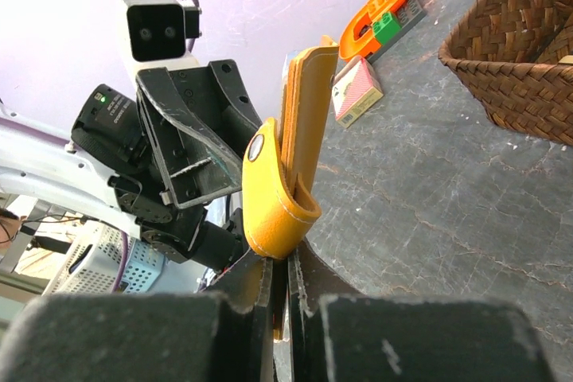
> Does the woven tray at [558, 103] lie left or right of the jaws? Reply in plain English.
To bring the tool in line with the woven tray at [558, 103], nudge it right.
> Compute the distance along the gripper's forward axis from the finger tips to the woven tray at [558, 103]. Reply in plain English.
For the fingertips to be even with the woven tray at [558, 103], the arm must advance 2.8 inches.
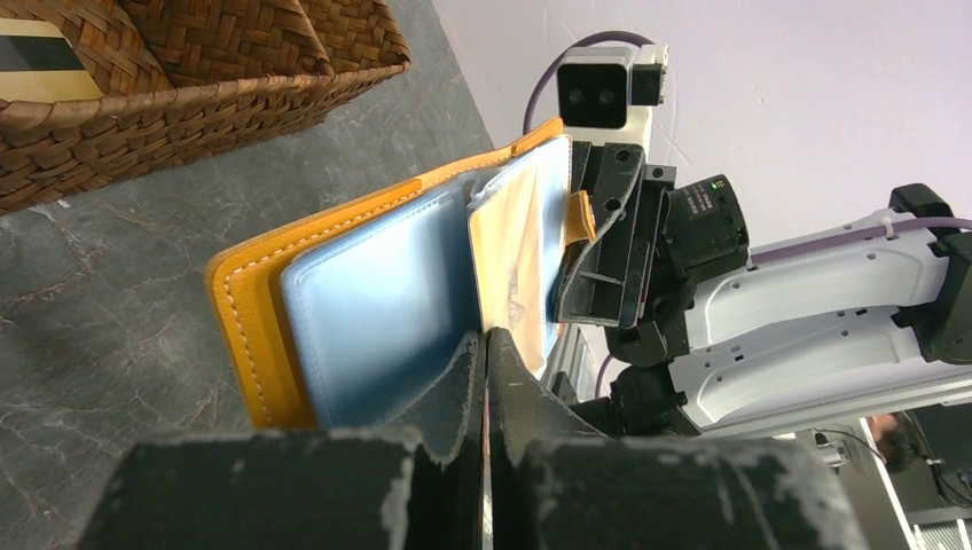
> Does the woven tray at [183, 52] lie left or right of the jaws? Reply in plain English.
To bring the tool in line with the woven tray at [183, 52], nudge it left.
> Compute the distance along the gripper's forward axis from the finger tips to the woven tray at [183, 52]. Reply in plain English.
For the fingertips to be even with the woven tray at [183, 52], the arm must advance 5.6 inches.
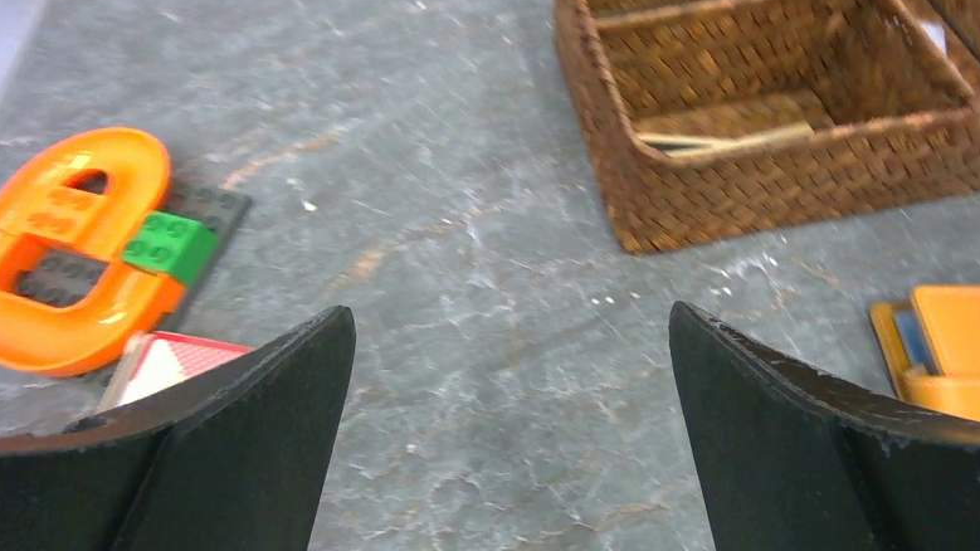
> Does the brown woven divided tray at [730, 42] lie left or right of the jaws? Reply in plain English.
To bring the tool in line with the brown woven divided tray at [730, 42], nudge it right.
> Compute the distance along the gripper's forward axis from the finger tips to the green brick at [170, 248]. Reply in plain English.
For the fingertips to be even with the green brick at [170, 248], the arm must advance 4.0 inches.
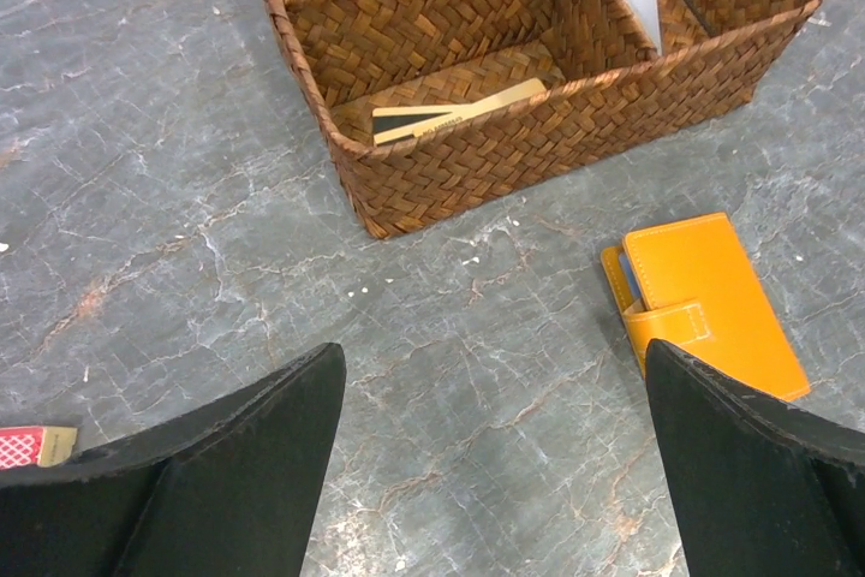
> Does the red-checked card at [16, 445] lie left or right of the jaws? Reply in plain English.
To bring the tool in line with the red-checked card at [16, 445], nudge it left.
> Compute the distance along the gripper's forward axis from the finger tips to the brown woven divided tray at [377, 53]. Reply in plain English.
For the fingertips to be even with the brown woven divided tray at [377, 53], the arm must advance 7.8 inches.
